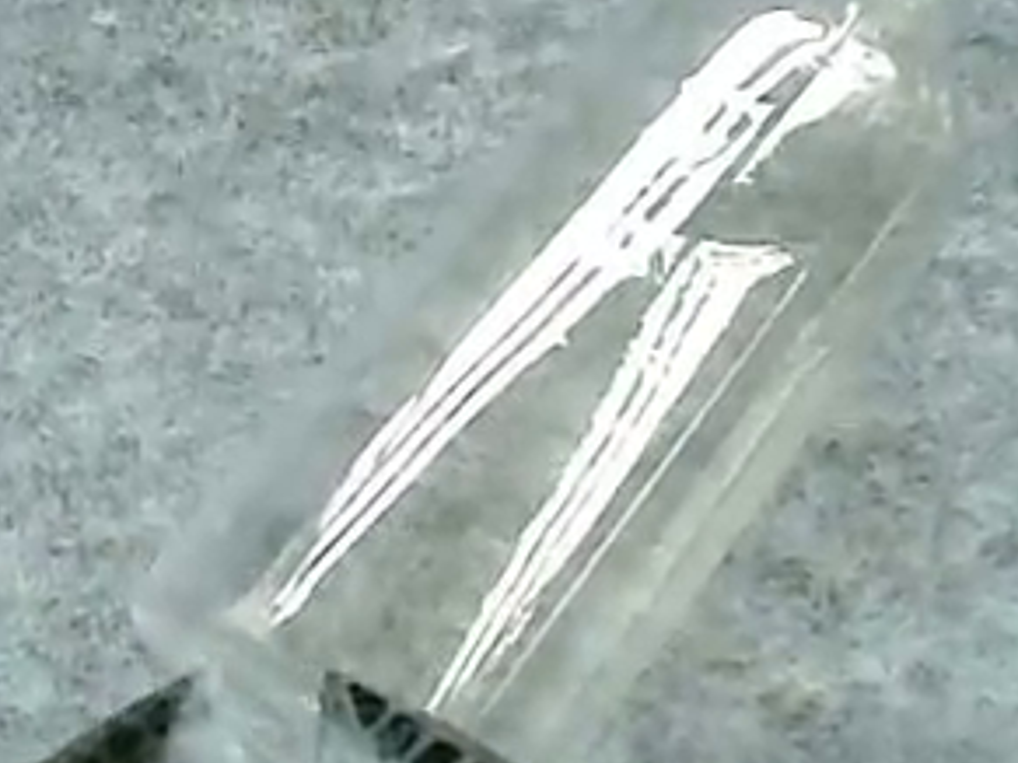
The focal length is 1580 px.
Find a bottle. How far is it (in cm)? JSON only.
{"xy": [491, 505], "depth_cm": 17.3}
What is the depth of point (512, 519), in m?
0.172
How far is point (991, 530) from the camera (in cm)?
16.7
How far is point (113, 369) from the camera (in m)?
0.183
